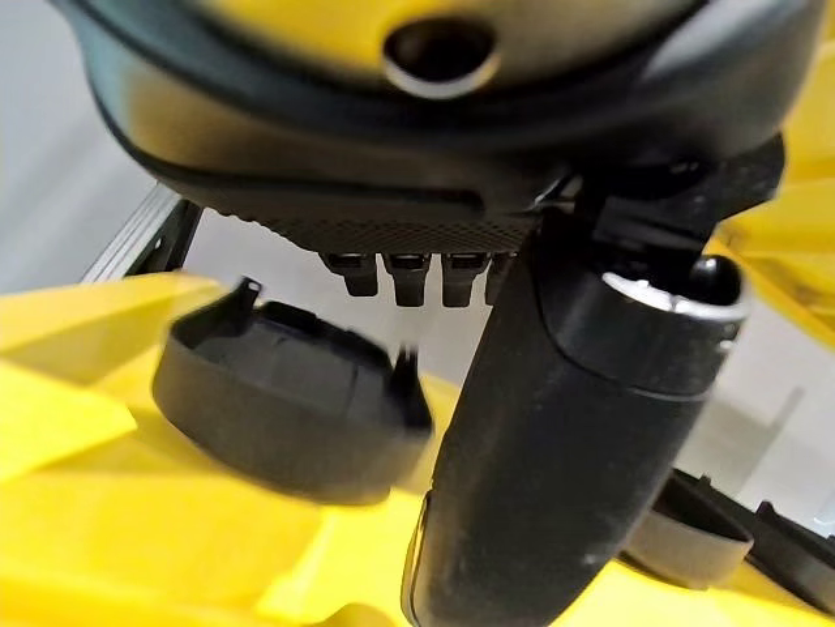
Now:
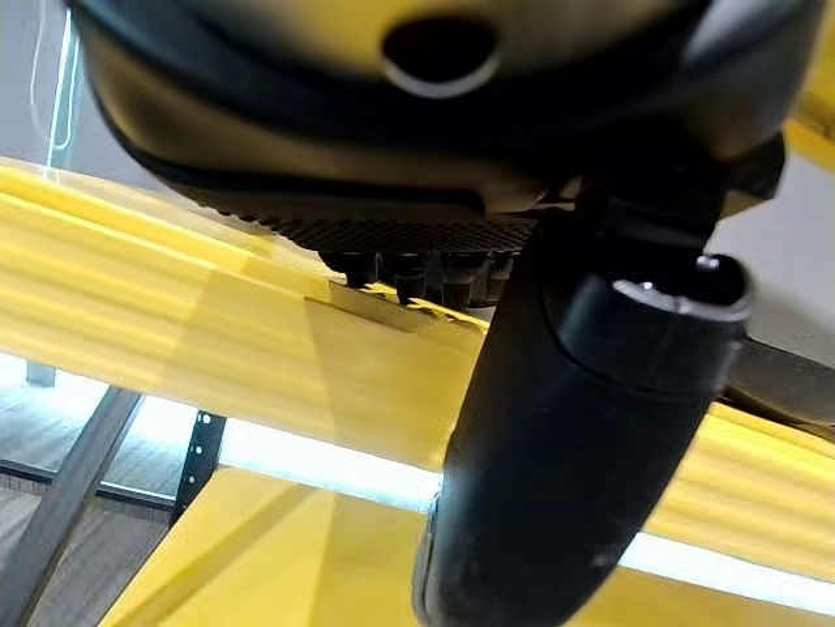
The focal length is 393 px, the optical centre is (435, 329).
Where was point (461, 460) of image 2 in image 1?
on the gripper
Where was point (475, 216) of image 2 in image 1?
on the gripper
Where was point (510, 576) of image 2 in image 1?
on the gripper
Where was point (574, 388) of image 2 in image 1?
on the gripper
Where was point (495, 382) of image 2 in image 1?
on the gripper
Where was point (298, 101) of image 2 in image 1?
on the gripper
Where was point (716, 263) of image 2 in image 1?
on the gripper
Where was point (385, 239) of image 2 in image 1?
on the gripper
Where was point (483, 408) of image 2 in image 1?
on the gripper
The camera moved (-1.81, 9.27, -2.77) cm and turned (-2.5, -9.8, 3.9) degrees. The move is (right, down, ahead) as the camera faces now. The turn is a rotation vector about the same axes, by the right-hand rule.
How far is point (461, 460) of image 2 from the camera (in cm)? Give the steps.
Same point in image 1: it moves with the camera, so can't triangulate
Depth by eye ≈ 8.3 cm
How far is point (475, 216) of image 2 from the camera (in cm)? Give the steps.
Same point in image 1: it moves with the camera, so can't triangulate
Depth by eye ≈ 6.6 cm
